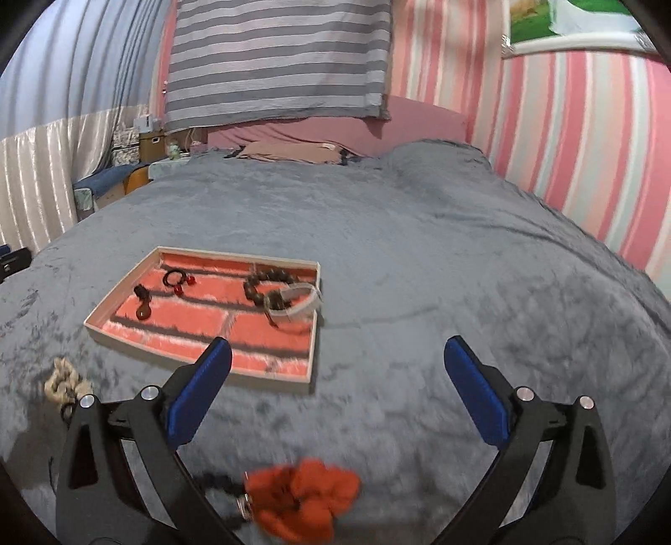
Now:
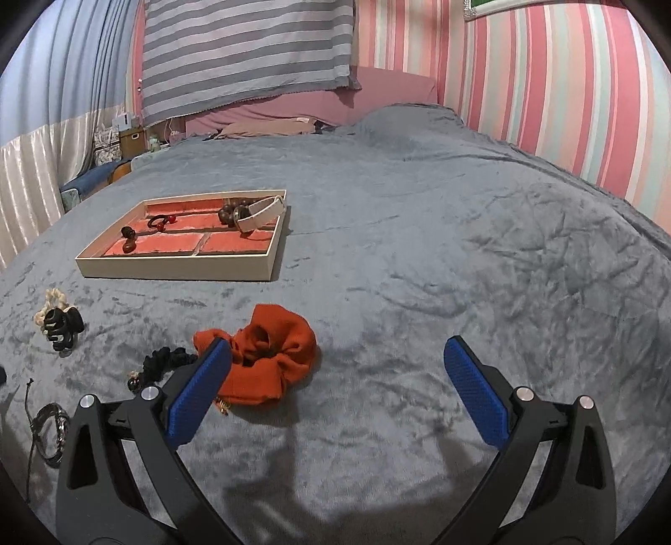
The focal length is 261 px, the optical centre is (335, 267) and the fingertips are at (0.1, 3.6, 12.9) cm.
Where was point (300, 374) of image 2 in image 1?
[345, 510]
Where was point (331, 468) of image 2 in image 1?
out of view
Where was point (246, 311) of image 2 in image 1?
[285, 435]
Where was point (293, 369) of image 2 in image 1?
[341, 509]
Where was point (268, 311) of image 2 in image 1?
[319, 470]
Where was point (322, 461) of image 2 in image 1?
out of view
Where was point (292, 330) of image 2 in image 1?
[341, 484]
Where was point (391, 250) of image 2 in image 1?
[428, 360]
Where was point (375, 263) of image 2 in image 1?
[413, 378]
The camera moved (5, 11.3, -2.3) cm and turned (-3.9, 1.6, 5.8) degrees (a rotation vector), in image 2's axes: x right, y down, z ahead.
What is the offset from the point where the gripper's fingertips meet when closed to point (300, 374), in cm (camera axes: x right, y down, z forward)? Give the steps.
In image 1: (345, 510)
Lens distortion: too large to triangulate
Estimated depth ≈ 18.2 cm
Right of the camera ≈ -2.6 cm
Down from the camera ≈ 8.0 cm
From the fingertips = (right, down, depth) - fingertips = (-2.6, 8.0, 18.2) - (0.1, 3.6, 12.9) = (-2.7, 4.4, 5.3) cm
Between the fingers? no
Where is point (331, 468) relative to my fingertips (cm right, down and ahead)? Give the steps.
In image 1: out of view, so can't triangulate
Estimated depth ≈ 13.6 cm
Right of the camera ≈ -0.3 cm
Down from the camera ≈ 13.5 cm
From the fingertips = (right, down, depth) - fingertips = (-0.3, 13.5, 13.6) - (0.1, 3.6, 12.9) = (-0.4, 9.9, 0.7) cm
Between the fingers? no
